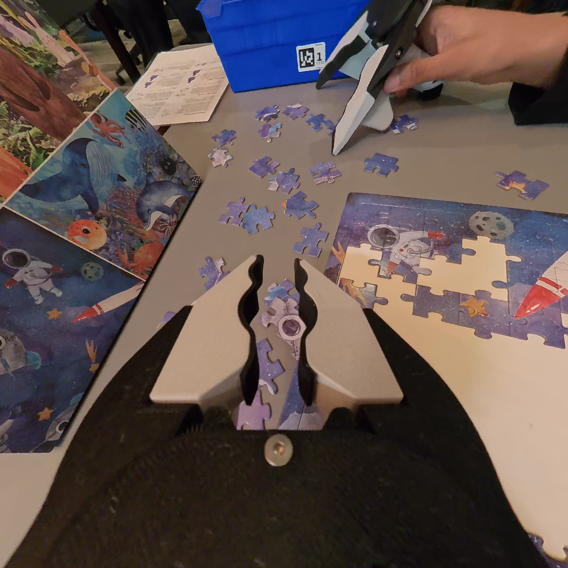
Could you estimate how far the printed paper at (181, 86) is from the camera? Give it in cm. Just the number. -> 45.3
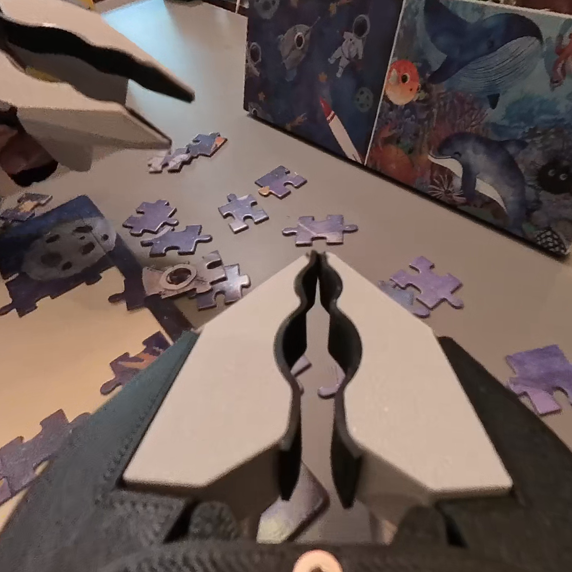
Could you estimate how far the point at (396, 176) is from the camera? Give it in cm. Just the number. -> 29.2
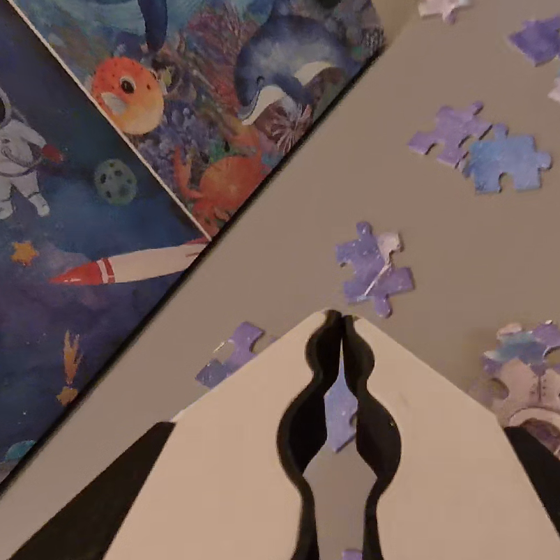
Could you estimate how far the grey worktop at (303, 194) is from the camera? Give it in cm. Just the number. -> 26.8
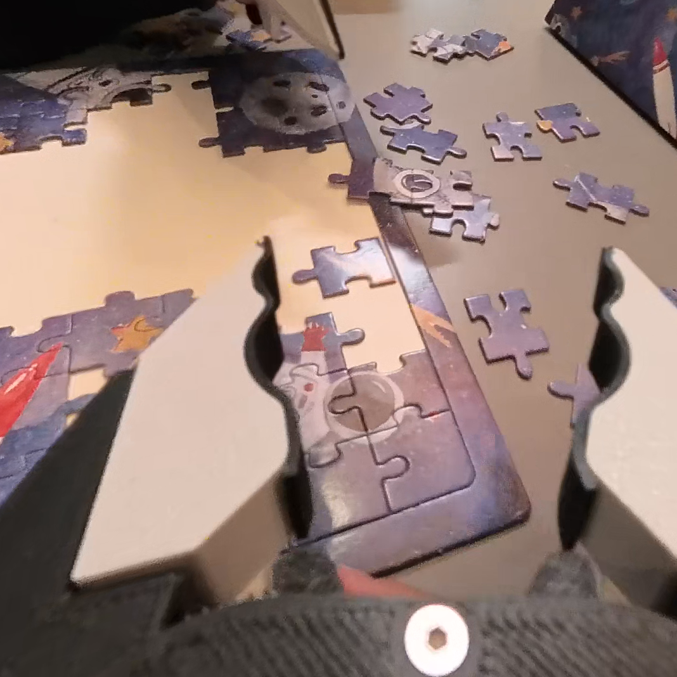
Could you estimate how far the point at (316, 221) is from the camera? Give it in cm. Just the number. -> 24.1
